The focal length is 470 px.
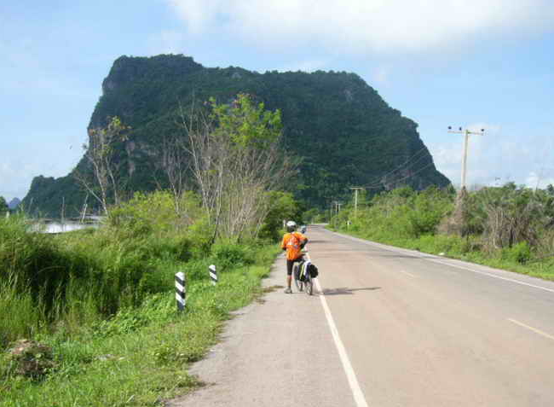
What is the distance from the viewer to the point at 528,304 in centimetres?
1093

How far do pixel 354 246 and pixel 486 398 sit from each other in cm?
3390

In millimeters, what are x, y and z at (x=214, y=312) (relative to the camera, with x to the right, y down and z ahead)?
(-1270, 2214, 9642)

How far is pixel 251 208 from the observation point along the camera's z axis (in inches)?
1019

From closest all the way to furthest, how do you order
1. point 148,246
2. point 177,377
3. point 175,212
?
point 177,377 < point 148,246 < point 175,212

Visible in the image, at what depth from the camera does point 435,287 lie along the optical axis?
13.6 meters

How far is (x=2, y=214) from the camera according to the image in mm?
10338

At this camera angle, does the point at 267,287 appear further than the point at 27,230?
Yes

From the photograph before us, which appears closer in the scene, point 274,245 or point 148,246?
point 148,246

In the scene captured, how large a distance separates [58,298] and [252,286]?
527 cm

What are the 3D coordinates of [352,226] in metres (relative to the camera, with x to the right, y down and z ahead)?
(12.66, 3.86, 78.91)

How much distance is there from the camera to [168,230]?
23.2 meters

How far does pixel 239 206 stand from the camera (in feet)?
85.9

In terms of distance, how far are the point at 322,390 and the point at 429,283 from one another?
402 inches

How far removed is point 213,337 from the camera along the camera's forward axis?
789 cm

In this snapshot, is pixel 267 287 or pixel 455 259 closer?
pixel 267 287

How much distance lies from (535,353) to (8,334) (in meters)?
8.73

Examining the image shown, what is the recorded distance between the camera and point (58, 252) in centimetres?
1134

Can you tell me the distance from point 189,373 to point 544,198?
40.4 meters

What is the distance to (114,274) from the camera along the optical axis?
487 inches

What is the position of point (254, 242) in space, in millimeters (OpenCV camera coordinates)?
(-1348, 2348, 28348)

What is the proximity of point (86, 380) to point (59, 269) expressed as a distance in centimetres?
633

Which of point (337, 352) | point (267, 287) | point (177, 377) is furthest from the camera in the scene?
point (267, 287)
